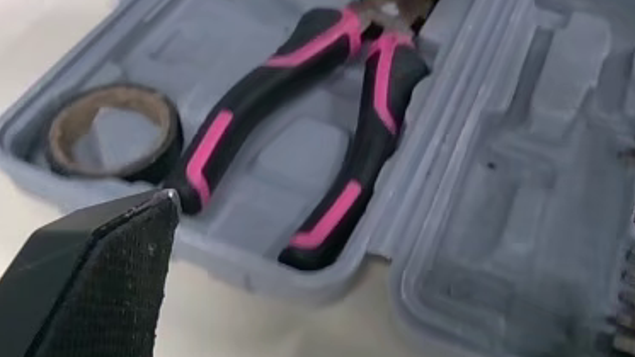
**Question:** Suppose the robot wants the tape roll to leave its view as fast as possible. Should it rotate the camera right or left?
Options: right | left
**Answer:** right

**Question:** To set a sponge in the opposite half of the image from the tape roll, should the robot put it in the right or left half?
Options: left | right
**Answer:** right

